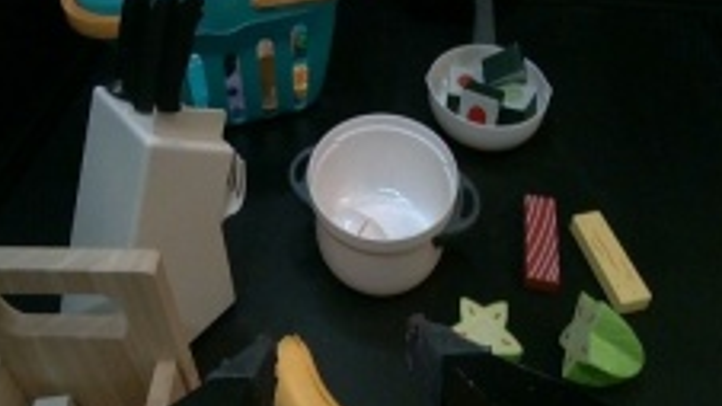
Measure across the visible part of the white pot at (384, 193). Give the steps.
Physical size ≈ 11.7 cm
Opposite edges: (321, 243), (449, 154)
Apparent size = √((449 − 321)² + (243 − 154)²) = 156 px
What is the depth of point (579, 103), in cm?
52.3
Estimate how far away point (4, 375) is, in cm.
28.3
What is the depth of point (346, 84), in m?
0.553
